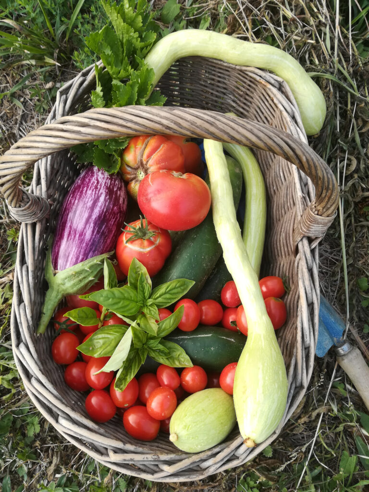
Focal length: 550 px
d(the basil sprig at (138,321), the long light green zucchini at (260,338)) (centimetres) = 14.1
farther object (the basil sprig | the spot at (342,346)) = spot at (342,346)
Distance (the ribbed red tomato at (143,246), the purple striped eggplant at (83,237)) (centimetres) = 7.8
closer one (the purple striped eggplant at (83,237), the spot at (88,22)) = purple striped eggplant at (83,237)
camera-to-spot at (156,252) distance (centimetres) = 69.5
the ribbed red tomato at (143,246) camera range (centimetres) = 68.8
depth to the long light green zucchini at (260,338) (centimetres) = 61.7
